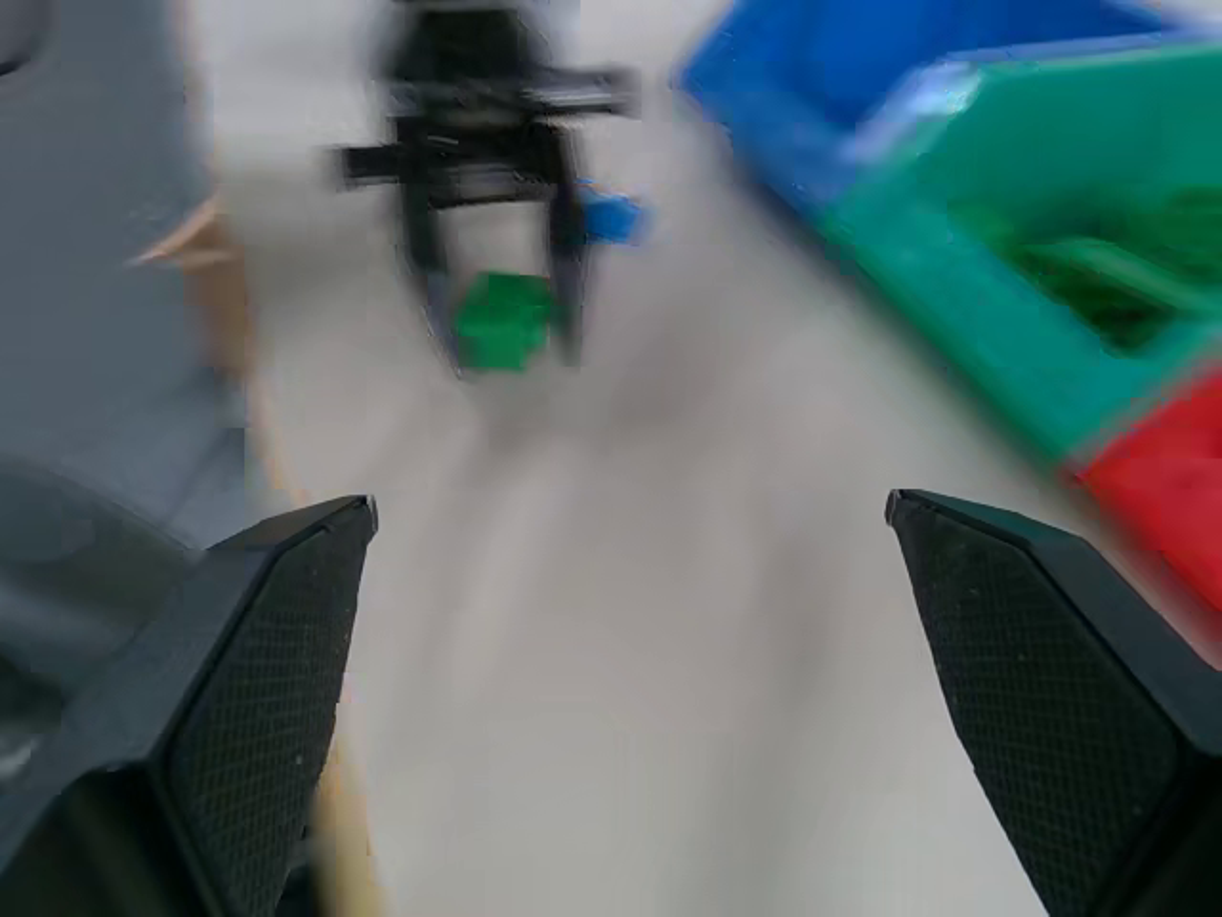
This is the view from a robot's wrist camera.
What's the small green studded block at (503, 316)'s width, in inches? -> 1.1
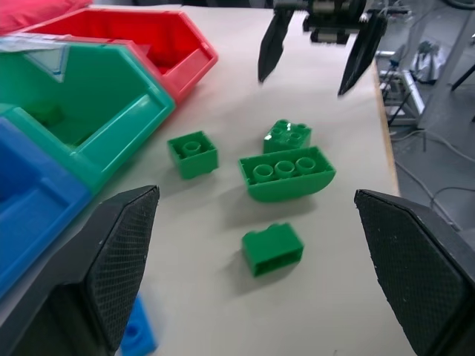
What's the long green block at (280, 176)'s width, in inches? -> 1.4
